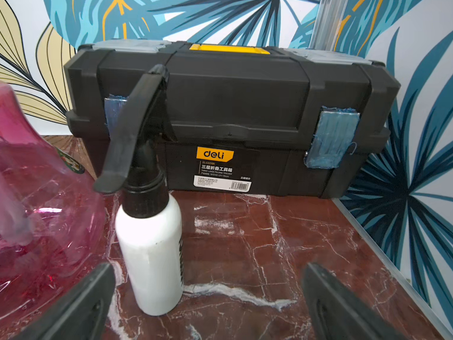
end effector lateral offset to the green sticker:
124 mm to the left
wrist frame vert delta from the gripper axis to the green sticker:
2 mm up
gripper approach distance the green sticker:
97 mm
